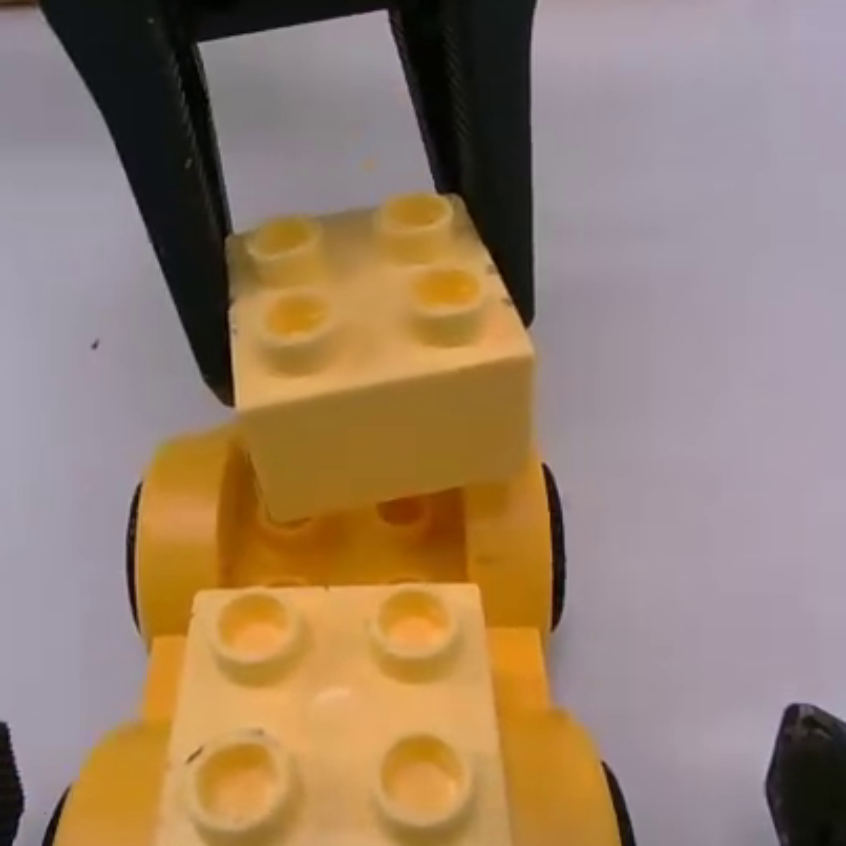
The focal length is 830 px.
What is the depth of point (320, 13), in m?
0.150
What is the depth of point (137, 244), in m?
0.218
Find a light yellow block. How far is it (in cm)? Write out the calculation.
Pixel: (332, 807)
Endpoints: (166, 767), (500, 767)
Span in the image = 500 − 166 = 334 px
Actual span ≈ 3.1 cm
Distance = focal length × actual span ÷ span in the image = 830 × 3.1 ÷ 334 = 7.7 cm
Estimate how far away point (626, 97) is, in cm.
28.1
